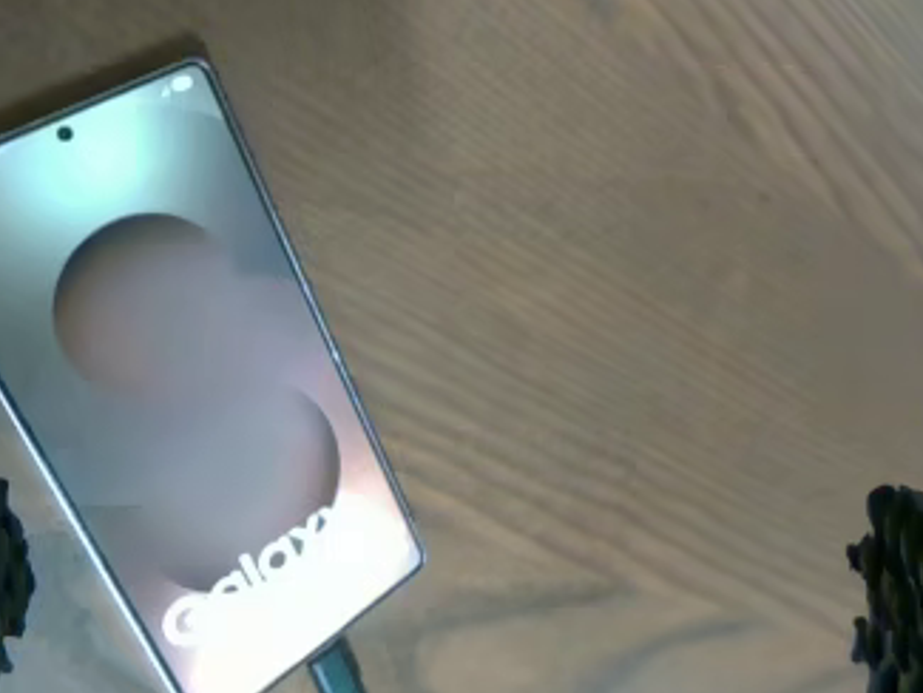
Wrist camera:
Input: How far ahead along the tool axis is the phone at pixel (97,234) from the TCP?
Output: Around 12cm forward.
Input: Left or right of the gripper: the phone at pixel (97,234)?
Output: Left, I think.
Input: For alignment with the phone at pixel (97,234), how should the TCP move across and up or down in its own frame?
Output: It's 9cm left and 3cm down in the gripper's frame.
